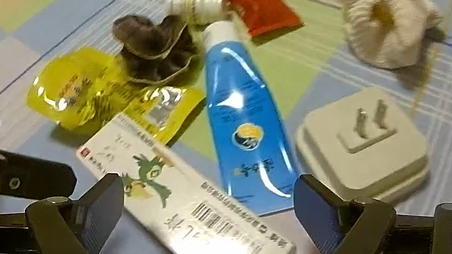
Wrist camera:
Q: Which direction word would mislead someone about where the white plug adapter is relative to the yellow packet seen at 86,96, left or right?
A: Left
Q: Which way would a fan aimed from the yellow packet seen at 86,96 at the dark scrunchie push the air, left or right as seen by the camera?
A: Right
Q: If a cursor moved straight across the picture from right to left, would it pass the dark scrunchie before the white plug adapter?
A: No
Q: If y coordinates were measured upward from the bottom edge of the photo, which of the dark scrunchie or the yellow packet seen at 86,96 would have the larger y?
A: The dark scrunchie
